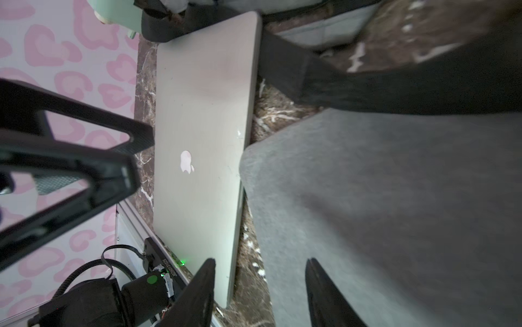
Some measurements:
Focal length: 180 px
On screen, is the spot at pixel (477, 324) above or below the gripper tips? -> Below.
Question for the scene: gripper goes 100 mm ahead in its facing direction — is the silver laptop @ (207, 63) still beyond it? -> Yes.
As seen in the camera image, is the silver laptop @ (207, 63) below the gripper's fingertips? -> No.
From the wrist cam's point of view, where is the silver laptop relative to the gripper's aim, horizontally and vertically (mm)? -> Left 63 mm, up 91 mm.
